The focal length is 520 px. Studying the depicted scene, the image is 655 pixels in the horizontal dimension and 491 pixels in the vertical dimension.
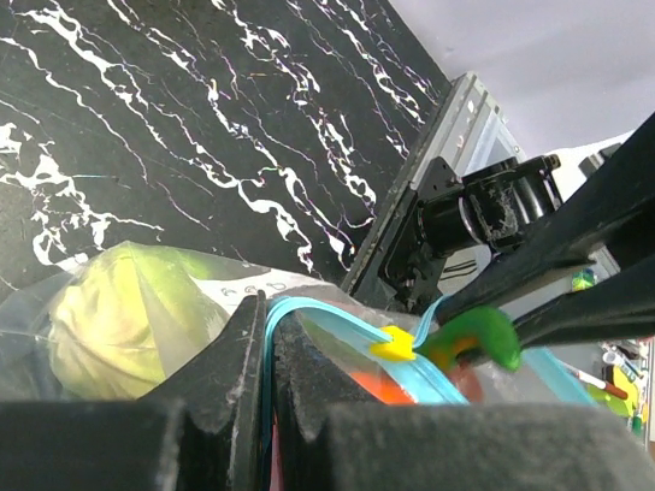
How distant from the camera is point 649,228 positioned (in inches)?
7.49

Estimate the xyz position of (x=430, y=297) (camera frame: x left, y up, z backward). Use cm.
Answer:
(-10.5, -5.4, -55.3)

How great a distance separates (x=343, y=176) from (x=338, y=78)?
0.378 ft

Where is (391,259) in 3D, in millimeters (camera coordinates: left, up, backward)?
(-62, -13, -523)

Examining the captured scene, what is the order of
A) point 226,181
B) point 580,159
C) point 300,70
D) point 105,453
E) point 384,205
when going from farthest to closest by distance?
1. point 384,205
2. point 300,70
3. point 580,159
4. point 226,181
5. point 105,453

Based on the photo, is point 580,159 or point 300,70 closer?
point 580,159

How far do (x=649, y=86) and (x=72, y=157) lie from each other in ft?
2.214

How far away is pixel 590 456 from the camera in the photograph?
34mm

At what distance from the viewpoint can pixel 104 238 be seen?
341 mm

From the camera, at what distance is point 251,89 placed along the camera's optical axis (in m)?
0.468

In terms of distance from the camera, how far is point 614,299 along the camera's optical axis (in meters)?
0.170

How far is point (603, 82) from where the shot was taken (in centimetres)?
69.4

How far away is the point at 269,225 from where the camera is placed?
0.441m

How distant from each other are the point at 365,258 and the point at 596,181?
35.0cm

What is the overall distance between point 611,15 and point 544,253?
587mm

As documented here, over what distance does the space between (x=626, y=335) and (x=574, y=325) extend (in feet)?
0.083

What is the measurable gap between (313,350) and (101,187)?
0.975ft

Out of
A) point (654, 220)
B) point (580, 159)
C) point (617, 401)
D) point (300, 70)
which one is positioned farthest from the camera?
point (617, 401)

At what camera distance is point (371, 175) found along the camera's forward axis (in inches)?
21.79

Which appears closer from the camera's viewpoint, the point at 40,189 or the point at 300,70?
the point at 40,189

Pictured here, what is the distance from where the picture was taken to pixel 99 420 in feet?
0.106

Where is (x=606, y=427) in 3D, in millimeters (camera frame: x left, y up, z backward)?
(-19, -13, -38)

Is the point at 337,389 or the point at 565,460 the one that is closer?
the point at 565,460
